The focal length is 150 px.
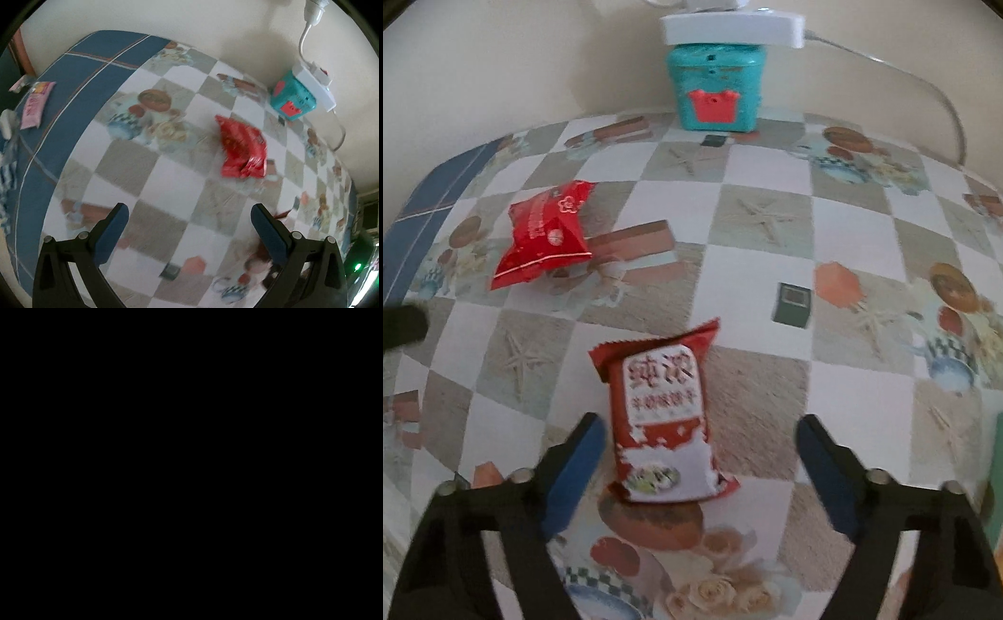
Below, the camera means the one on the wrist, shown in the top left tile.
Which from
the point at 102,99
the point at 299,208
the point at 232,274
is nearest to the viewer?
the point at 232,274

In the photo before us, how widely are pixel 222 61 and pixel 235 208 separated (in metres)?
0.298

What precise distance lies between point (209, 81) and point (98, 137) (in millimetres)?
209

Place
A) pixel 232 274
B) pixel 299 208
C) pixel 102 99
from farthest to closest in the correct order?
pixel 299 208 > pixel 102 99 > pixel 232 274

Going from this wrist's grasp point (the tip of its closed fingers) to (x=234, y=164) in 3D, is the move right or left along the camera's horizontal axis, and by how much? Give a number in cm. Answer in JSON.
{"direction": "right", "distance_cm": 5.4}

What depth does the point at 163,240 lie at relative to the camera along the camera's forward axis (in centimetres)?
15.2

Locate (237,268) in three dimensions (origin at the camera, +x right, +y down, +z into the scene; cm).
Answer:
(7.0, 15.2, 15.9)

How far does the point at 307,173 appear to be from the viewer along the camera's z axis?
23.7 cm

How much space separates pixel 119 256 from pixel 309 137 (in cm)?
45.2

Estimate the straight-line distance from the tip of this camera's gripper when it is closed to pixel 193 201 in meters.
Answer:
0.044

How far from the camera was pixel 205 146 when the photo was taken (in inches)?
7.72

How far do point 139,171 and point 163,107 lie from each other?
9.9 cm

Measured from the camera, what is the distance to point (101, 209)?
14.4 centimetres

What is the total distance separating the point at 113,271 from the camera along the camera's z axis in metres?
0.124

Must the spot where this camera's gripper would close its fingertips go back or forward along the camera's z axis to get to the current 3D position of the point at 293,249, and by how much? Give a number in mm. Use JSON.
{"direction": "back", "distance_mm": 80}

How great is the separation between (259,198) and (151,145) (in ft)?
0.557

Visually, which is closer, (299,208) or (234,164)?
(234,164)

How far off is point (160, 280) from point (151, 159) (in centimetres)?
15.5

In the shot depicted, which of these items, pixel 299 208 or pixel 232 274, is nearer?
pixel 232 274

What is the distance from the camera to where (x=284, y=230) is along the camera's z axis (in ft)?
0.217

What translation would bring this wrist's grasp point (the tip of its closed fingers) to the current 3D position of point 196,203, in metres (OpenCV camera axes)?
(0.009, 0.015, 0.042)

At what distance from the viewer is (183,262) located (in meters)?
0.149

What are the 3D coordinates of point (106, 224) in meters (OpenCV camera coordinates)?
(-0.050, 0.037, 0.073)

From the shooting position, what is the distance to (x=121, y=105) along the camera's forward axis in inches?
7.24

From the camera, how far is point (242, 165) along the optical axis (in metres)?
0.166

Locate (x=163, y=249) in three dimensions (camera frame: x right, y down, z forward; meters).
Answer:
(-0.030, 0.102, 0.149)
